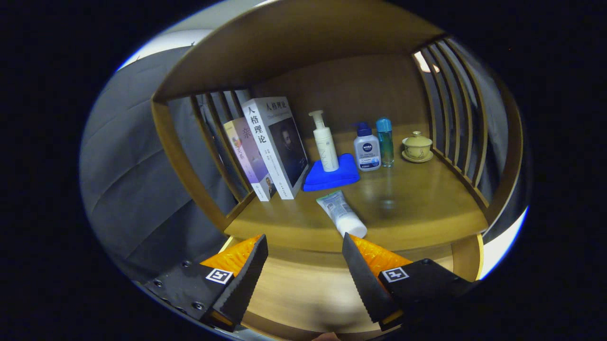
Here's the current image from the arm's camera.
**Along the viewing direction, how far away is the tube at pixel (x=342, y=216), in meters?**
Around 0.219m.

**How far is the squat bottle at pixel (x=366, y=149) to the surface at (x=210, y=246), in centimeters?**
Around 96.7cm.

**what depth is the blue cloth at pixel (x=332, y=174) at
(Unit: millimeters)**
Around 367mm.

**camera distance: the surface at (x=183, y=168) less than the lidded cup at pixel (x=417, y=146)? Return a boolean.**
True

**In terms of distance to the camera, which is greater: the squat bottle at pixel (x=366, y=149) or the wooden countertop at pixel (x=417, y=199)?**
The squat bottle.

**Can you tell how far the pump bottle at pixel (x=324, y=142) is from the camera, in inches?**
Around 14.5in.

